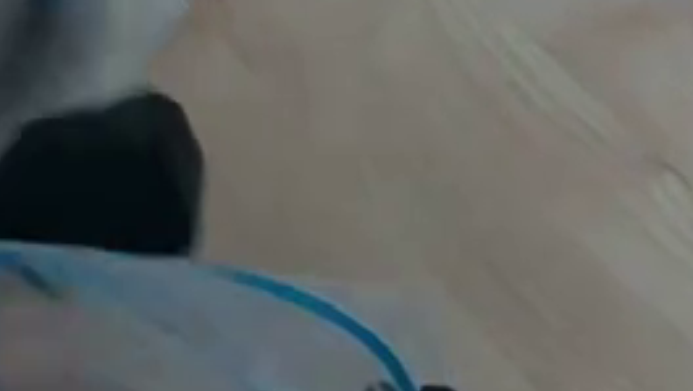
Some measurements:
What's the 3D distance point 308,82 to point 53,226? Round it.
It comes to 15 cm.
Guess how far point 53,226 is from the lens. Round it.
It's about 18 cm away.
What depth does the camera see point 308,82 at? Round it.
Roughly 32 cm from the viewpoint.
